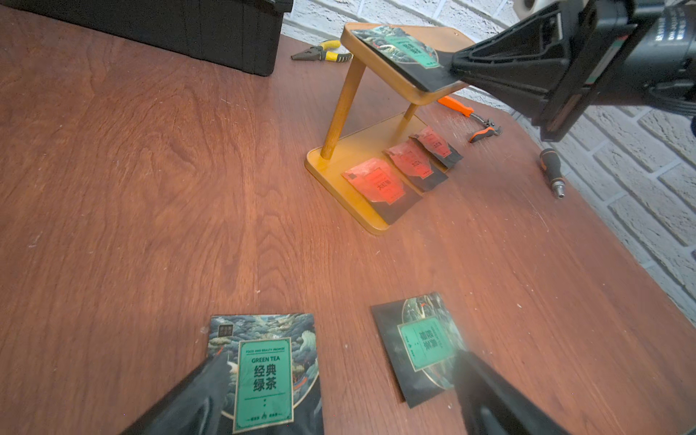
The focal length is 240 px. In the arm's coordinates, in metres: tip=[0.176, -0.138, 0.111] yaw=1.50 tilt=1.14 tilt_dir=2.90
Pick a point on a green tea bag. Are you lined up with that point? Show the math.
Green tea bag: pixel (266, 376)
Spot straight below the gripper: (291, 388)
Error right in the picture ~ -0.018 m
Error up in the picture ~ 0.006 m
Picture right, in the arm's axes = (cos(yaw), sin(yaw)) = (cos(1.50), sin(1.50)) = (0.071, 0.997)
Picture up, in the arm's axes = (-sin(yaw), cos(yaw)) = (-0.997, 0.071)
Move = error right * picture right + error up * picture up = -0.018 * (0.071, 0.997) + 0.006 * (-0.997, 0.071) = (-0.007, -0.018) m
Target = tip + move = (0.176, -0.138) + (-0.007, -0.018) = (0.169, -0.156) m
Distance to move = sqrt((-0.007)**2 + (-0.018)**2) = 0.019 m
Lined up (within 0.02 m)? 0.019 < 0.02, so yes
